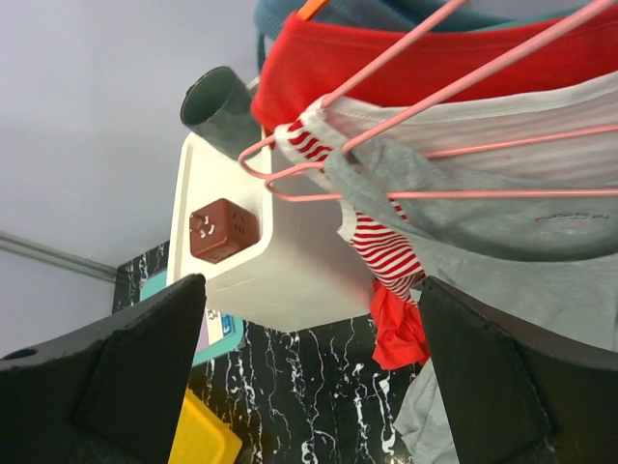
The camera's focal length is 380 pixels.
### Looking at the gripper, is the grey knit garment at (537, 258) off to its left or its right? Reply in plain English.
Relative to the end effector, the grey knit garment at (537, 258) falls on the right.

### Along the tool's pointing axis, how far past the tip is the red cloth at (314, 57)? Reply in plain English.
The approach-axis offset between the TCP and the red cloth at (314, 57) is 0.113 metres.

### remaining TCP advance to the grey knit garment at (537, 258)? Reply in plain English.
The forward offset of the grey knit garment at (537, 258) from the gripper's fingertips along the gripper's axis is 0.072 metres.

